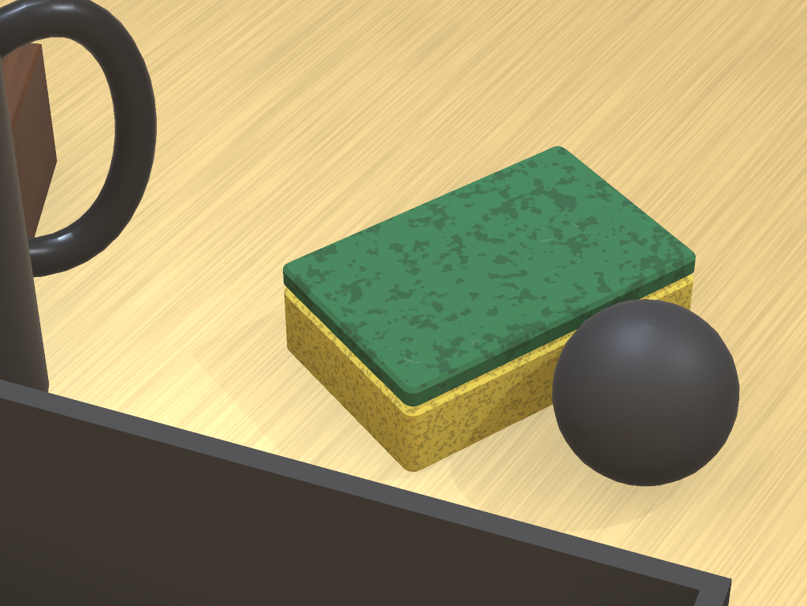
Could you tell me how long the sponge at (473,301) is in the real world in millimeters? Use a full sentence. The longest measurement of the sponge at (473,301) is around 91 mm.
Let me know the depth of the sponge at (473,301). Measure in millimeters. Use a full sentence. Along the camera's viewing axis, the sponge at (473,301) is 531 mm out.
How far is the sponge at (473,301) to the ball at (645,392) in millimeters? Use a full sentence. The actual distance between the sponge at (473,301) and the ball at (645,392) is close to 55 mm.
Tell me the width of the sponge at (473,301) in the real world. Measure in millimeters. Use a full sentence. The span of the sponge at (473,301) from edge to edge is 61 mm.
Before I do anything, I need to know how wide the ball at (645,392) is. Measure in millimeters. Tell me briefly. The true width of the ball at (645,392) is 42 mm.
Tell me the distance from the viewpoint to the ball at (645,392). Measure in millimeters. Use a full sentence. From where the picture was taken, the ball at (645,392) is about 495 mm away.
